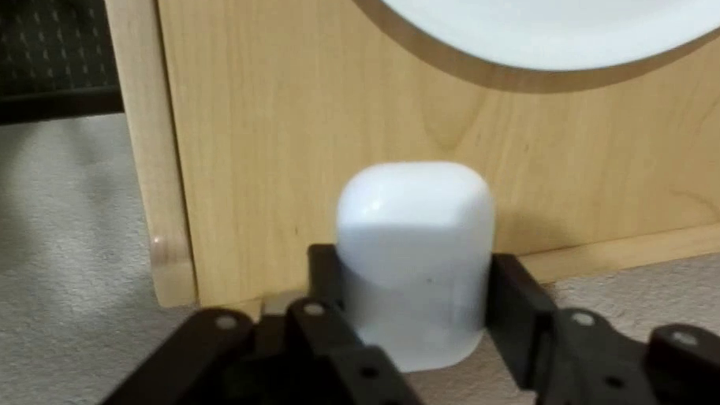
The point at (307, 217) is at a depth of 0.257 meters.
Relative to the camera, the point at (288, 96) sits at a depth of 0.228 meters.
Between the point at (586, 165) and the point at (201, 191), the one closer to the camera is the point at (201, 191).
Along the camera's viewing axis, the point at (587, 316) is 0.131 meters out.
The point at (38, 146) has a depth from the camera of 0.735 meters.
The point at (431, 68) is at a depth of 0.243 meters.
